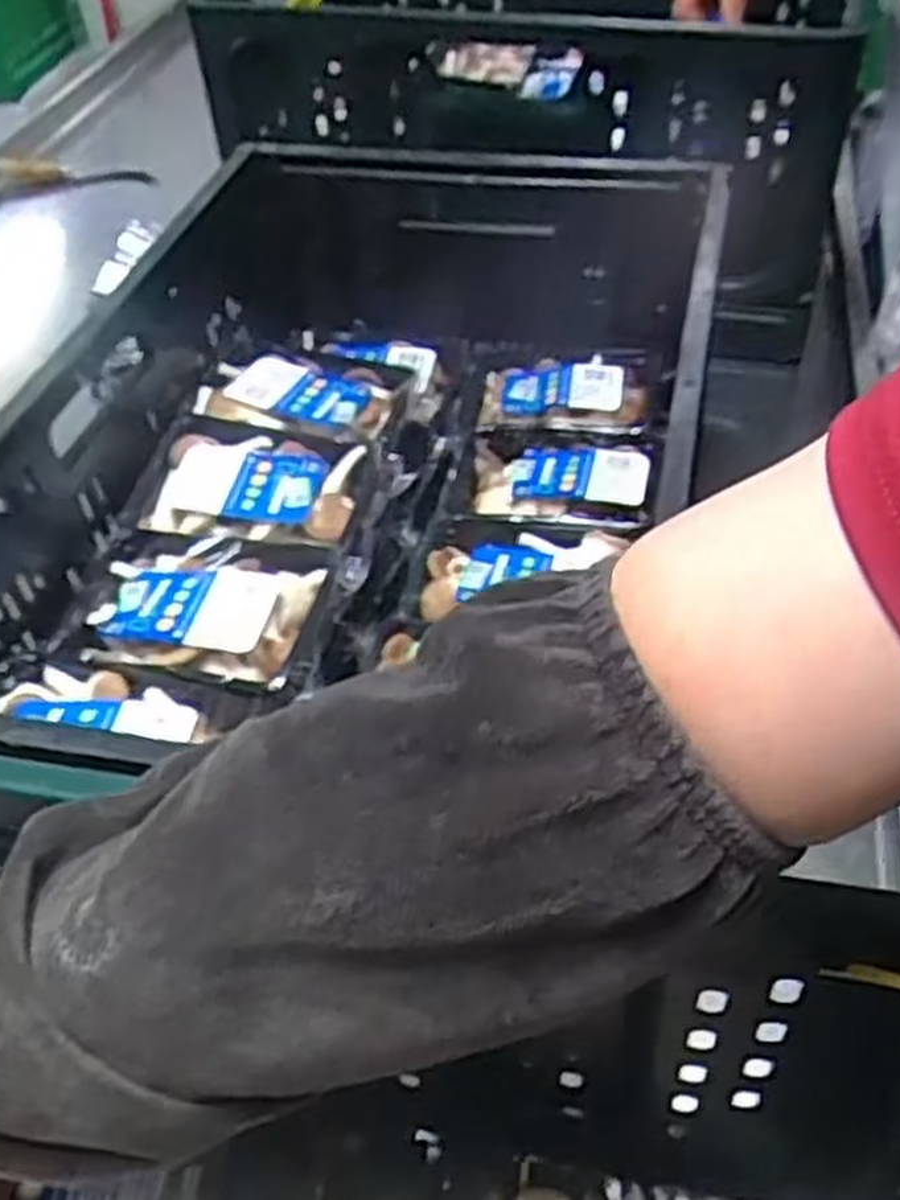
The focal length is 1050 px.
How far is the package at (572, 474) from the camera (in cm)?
83.2
